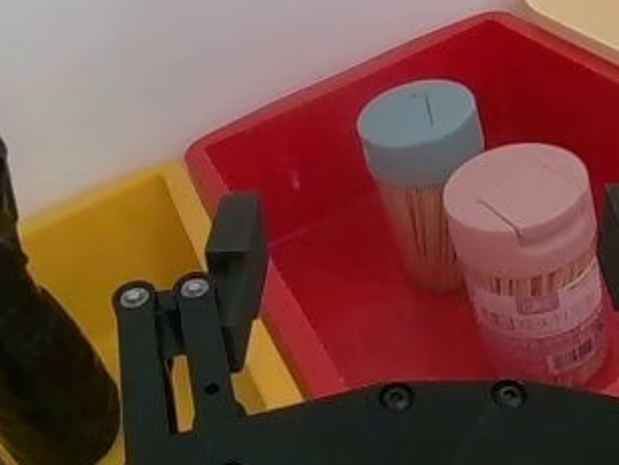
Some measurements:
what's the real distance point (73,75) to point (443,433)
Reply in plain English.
The distance from point (73,75) to point (443,433) is 307 mm.
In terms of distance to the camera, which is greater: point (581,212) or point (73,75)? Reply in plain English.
Depth comparison of point (581,212) and point (73,75): the farther is point (73,75).
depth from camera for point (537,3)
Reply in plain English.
The image puts point (537,3) at a depth of 404 mm.
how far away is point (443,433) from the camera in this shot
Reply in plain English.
From the look of it, point (443,433) is 108 mm from the camera.
